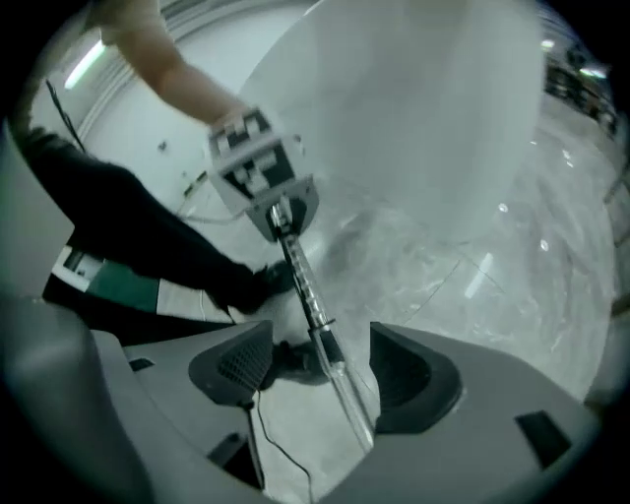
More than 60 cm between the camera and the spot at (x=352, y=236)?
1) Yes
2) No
2)
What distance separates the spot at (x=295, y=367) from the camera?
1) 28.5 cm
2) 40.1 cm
1)
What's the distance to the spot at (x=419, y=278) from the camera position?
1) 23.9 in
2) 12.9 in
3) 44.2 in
2)
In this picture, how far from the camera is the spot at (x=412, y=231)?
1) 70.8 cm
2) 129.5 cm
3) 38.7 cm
3)
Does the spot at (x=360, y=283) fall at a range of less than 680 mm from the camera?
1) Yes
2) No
1)
